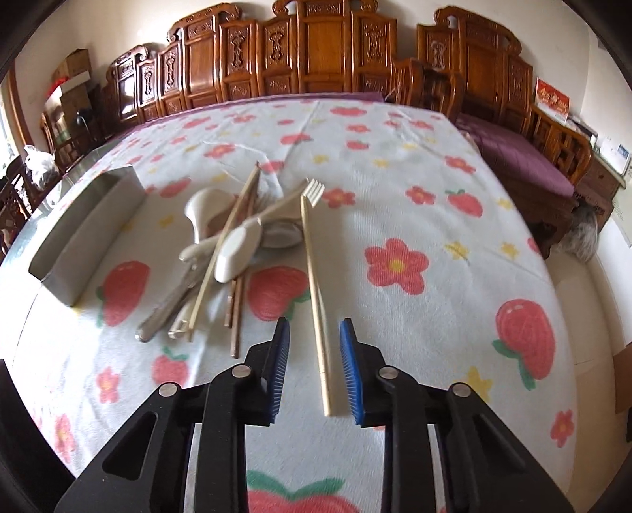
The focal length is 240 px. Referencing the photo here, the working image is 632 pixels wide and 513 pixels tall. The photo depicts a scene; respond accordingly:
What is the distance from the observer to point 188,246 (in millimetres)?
214

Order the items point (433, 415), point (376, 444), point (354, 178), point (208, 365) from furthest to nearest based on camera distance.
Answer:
point (354, 178) > point (208, 365) > point (376, 444) > point (433, 415)

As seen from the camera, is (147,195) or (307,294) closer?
(307,294)

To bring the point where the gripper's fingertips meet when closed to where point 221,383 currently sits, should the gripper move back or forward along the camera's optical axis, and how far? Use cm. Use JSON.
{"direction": "back", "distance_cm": 6.0}

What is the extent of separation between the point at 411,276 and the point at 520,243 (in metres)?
0.16

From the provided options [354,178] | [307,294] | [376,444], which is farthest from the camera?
[354,178]

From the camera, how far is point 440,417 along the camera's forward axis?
0.203 ft

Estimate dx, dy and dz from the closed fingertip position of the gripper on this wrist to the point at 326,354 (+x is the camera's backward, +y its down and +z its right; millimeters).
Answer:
(-19, 20, 6)

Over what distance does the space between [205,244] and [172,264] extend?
0.04 meters

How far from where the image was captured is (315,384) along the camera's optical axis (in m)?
0.14

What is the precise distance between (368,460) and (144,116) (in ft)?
6.31

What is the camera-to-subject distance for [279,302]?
0.17 meters

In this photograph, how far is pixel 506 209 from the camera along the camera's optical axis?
0.773ft

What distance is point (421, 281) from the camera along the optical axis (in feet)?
0.59

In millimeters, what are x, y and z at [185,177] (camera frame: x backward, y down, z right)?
(-303, -130, -190)

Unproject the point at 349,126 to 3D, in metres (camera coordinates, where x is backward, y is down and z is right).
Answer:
(-0.380, -0.251, 0.062)

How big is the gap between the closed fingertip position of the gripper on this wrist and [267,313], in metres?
0.05

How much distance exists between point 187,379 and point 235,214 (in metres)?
0.14

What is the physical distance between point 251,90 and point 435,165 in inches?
46.07

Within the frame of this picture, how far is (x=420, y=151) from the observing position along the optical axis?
1.048 feet

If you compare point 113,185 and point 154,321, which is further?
point 113,185

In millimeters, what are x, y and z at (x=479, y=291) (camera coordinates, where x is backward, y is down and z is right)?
(-170, 21, 138)

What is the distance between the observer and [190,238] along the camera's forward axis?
0.22 m

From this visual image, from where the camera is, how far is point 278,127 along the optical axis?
388 millimetres

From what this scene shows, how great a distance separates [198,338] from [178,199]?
199 mm

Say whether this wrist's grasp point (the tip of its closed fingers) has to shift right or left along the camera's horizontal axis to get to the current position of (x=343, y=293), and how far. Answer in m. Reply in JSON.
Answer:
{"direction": "right", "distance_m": 0.020}
